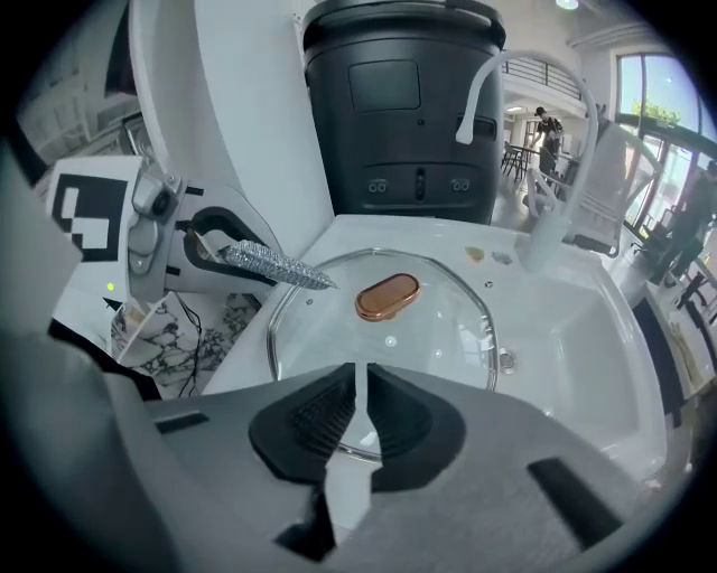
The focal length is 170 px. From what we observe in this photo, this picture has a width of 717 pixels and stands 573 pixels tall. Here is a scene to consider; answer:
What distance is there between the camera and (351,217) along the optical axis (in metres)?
0.39

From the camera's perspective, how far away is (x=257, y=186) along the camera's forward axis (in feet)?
0.71

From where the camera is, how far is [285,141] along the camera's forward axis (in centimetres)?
23.8

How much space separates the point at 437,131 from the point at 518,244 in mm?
317

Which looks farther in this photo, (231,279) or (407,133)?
(407,133)

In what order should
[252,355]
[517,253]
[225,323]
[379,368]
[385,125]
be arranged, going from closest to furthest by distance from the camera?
[379,368]
[252,355]
[517,253]
[385,125]
[225,323]

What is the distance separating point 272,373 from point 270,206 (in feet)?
0.83

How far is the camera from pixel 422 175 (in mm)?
385

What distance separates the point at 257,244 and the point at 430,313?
25.4cm

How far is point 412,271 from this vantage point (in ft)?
0.98

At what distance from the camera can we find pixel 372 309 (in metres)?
0.16

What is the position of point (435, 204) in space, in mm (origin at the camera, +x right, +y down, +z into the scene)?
(203, -216, 434)

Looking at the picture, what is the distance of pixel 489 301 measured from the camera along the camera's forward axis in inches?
10.10

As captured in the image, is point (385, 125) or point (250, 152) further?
point (385, 125)

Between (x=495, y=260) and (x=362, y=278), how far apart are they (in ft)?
0.86

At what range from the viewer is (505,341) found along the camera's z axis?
21.7 cm

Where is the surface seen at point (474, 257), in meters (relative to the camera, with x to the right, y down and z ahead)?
(0.211, -0.043, 0.286)
